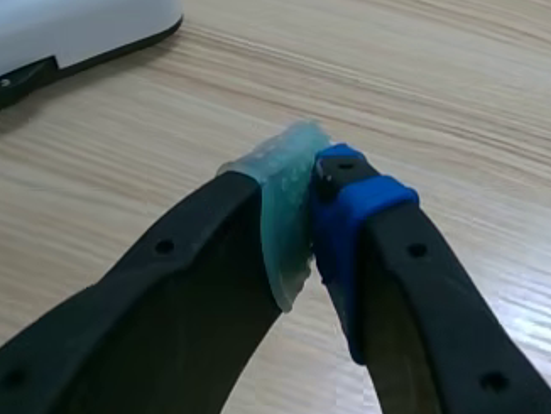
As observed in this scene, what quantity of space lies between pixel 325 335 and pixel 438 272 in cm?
16.6

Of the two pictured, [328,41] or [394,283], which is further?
[328,41]

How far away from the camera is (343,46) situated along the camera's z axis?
329 mm

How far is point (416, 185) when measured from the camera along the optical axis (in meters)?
0.279

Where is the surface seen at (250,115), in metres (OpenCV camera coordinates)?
(-0.011, -0.042, 0.306)

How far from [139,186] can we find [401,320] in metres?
0.218

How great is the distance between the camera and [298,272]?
12.3 centimetres

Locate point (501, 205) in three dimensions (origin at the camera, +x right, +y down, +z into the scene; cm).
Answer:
(9.5, 0.0, 27.1)

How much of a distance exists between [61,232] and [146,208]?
3.3 cm

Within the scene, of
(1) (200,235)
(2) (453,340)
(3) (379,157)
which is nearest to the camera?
(2) (453,340)

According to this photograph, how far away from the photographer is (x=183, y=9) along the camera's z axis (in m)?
0.350

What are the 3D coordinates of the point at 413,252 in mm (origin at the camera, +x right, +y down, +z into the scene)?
(19, 6, 90)

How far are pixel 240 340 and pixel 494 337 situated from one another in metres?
0.048

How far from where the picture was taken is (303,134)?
0.411 feet

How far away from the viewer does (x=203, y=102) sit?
31.2cm

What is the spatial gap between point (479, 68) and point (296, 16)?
0.325 feet

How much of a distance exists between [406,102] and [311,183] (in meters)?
0.201

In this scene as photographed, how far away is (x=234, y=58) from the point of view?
1.074 feet

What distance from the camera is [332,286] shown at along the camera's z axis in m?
0.114

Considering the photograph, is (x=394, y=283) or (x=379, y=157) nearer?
(x=394, y=283)

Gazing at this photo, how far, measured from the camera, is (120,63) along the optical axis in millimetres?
327

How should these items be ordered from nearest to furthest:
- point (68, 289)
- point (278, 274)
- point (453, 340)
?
1. point (453, 340)
2. point (278, 274)
3. point (68, 289)

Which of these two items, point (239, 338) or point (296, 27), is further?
point (296, 27)
